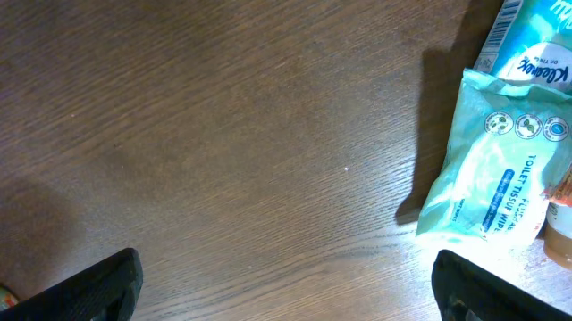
**How far is the teal packet at 509,146 from the end effector fingertips, in centimetres?**
15.9 centimeters in a straight line.

